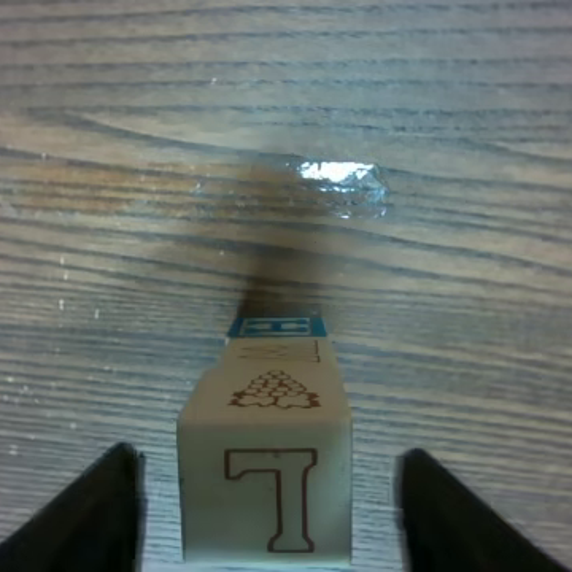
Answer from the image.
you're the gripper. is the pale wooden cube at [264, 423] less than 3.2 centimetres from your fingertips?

Yes.

